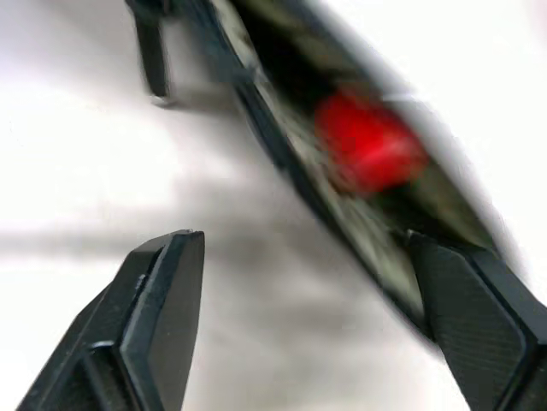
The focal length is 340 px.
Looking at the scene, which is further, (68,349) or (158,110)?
(158,110)

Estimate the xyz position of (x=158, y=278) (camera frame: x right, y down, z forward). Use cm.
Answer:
(-2.2, 1.4, 6.6)

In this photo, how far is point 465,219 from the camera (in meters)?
0.08

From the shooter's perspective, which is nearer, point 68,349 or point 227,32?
point 68,349

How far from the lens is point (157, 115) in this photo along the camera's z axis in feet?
0.44

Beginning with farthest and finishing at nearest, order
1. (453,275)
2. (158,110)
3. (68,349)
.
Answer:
(158,110) → (453,275) → (68,349)

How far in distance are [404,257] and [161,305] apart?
0.07m

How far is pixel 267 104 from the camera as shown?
0.279ft

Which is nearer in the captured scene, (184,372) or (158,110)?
(184,372)

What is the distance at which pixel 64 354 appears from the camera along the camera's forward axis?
55 mm

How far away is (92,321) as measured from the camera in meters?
0.06

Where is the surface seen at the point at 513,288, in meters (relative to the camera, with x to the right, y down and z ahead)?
(0.048, 0.016, 0.066)

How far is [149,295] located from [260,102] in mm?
52

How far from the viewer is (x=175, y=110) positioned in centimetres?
13.5

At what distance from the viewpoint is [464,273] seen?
72mm

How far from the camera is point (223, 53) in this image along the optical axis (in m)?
0.09

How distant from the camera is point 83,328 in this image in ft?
0.19

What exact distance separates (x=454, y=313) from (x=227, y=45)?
85 millimetres

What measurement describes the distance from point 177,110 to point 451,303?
115 mm

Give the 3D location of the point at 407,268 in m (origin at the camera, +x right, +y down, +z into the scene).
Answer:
(0.039, 0.018, 0.095)

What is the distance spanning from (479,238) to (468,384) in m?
0.03

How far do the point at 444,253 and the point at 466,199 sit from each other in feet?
0.06

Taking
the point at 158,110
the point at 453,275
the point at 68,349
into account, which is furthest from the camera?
the point at 158,110
